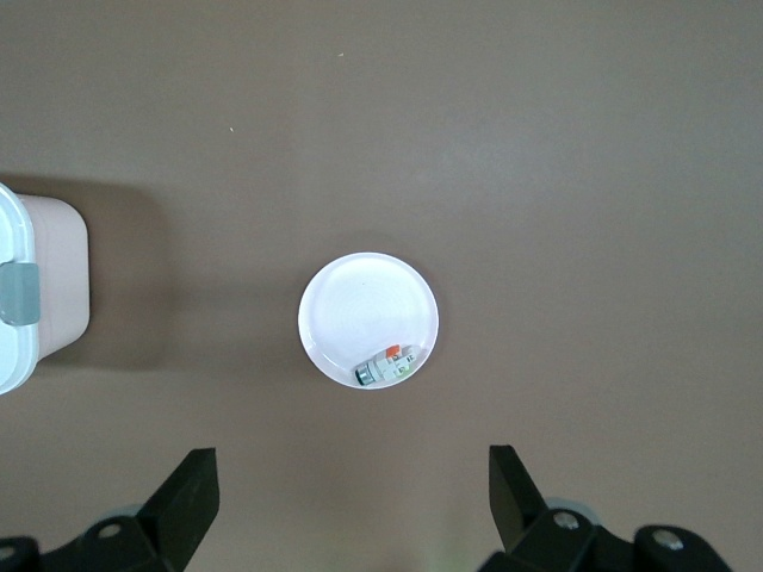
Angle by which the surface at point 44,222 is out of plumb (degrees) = 12
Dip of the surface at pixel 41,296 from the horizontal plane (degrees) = 70
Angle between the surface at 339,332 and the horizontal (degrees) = 3
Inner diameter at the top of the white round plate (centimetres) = 16.9
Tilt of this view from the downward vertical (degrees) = 9
